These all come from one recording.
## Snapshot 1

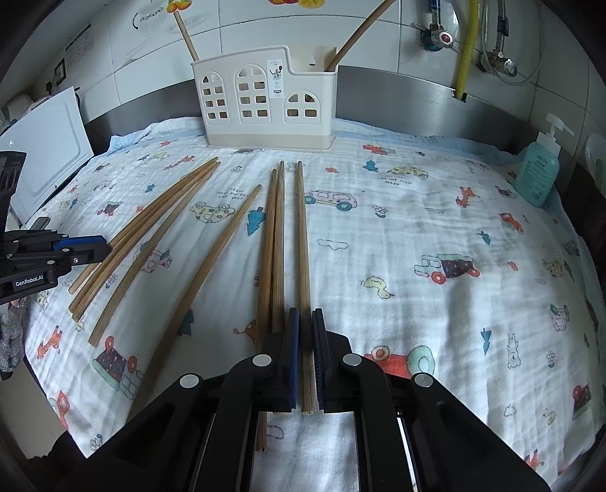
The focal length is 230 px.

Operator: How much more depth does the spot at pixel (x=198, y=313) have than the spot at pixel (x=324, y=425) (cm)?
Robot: Compared with the spot at pixel (x=324, y=425), the spot at pixel (x=198, y=313) is farther from the lens by 4.2cm.
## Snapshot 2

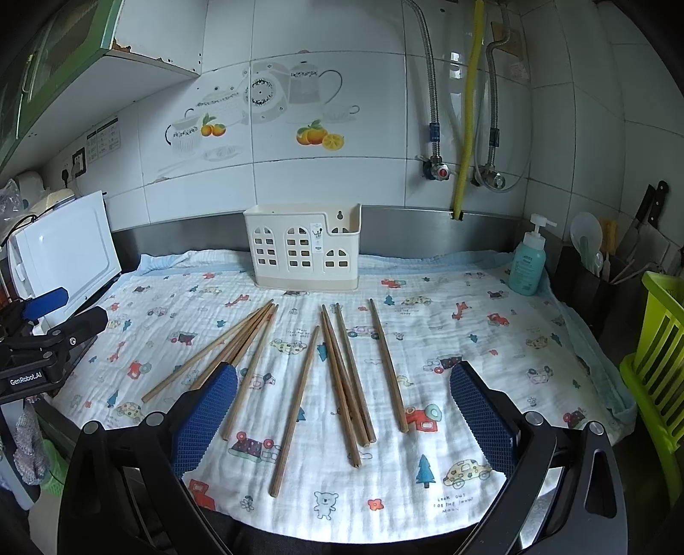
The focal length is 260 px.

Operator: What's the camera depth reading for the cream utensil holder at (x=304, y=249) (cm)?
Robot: Seen from the camera, the cream utensil holder at (x=304, y=249) lies at a depth of 42.3cm.
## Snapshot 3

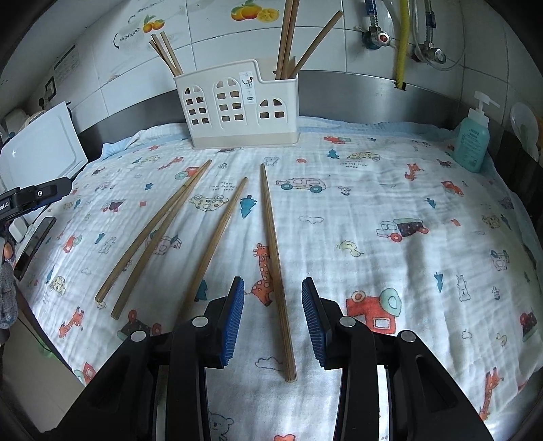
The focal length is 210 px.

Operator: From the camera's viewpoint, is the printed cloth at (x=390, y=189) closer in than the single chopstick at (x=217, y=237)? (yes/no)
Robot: no
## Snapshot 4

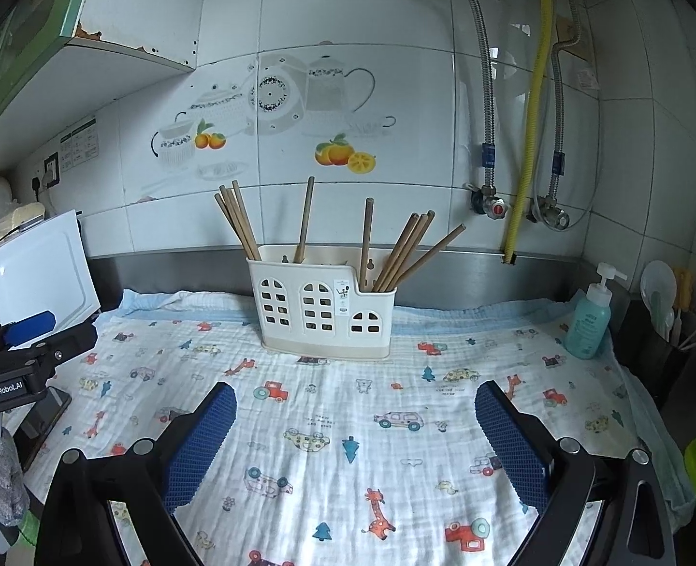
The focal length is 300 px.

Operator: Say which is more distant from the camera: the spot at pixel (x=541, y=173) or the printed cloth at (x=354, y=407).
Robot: Of the spot at pixel (x=541, y=173) and the printed cloth at (x=354, y=407), the camera is farther from the spot at pixel (x=541, y=173).
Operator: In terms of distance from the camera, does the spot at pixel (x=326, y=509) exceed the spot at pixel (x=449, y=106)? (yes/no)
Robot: no
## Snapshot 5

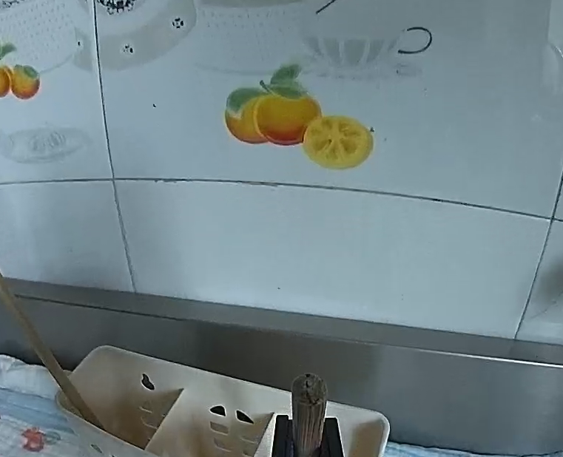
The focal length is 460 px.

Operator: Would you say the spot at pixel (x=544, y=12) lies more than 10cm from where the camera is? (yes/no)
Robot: yes
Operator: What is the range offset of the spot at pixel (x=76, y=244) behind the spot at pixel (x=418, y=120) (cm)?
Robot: Seen from the camera, the spot at pixel (x=76, y=244) lies further off than the spot at pixel (x=418, y=120) by about 10.9cm.
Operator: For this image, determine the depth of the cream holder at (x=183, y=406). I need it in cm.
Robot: From the viewpoint of this photo, the cream holder at (x=183, y=406) is 26.8cm away.
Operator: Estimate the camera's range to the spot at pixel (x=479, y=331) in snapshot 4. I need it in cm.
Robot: The range from the camera to the spot at pixel (x=479, y=331) in snapshot 4 is 46.5cm.
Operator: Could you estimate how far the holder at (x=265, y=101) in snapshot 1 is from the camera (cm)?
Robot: From where the picture was taken, the holder at (x=265, y=101) in snapshot 1 is about 23.8cm away.
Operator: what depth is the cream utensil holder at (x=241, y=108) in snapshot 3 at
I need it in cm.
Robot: The cream utensil holder at (x=241, y=108) in snapshot 3 lies at roughly 27.0cm from the camera.
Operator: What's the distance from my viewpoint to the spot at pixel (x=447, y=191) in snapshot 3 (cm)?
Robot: The spot at pixel (x=447, y=191) in snapshot 3 lies at roughly 20.2cm from the camera.
